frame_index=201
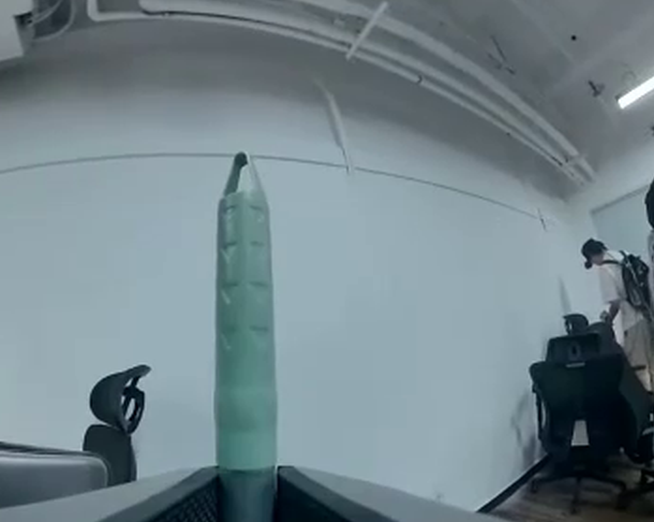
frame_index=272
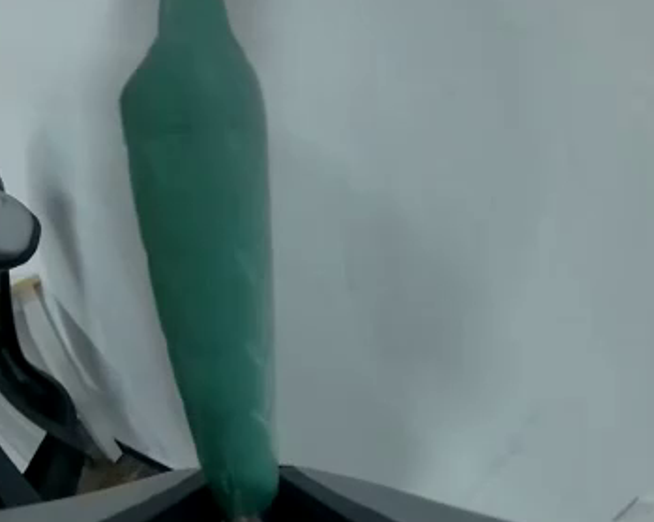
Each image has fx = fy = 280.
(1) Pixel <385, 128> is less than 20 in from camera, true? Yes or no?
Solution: Yes
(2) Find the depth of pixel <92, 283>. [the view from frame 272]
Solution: 18 in
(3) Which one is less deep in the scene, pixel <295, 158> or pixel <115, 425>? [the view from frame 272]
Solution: Pixel <295, 158>
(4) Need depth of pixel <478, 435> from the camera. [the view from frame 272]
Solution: 14 in
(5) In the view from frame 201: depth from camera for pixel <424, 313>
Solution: 60 in
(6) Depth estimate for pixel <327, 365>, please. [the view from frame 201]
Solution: 45 in
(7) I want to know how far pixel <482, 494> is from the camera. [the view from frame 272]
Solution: 16 in
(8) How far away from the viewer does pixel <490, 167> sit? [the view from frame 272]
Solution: 11 in
